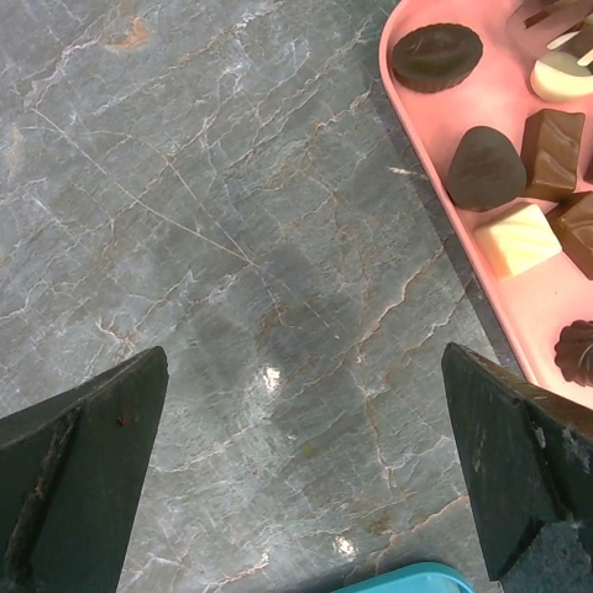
Between the pink tray at pixel (505, 319) and the image centre, which has the smaller pixel x-coordinate, the object or the centre?
A: the object B: the centre
Answer: B
If the image were rotated by two quarter turns, would the pink tray at pixel (505, 319) sit on the right or left?
A: right B: left
Answer: B
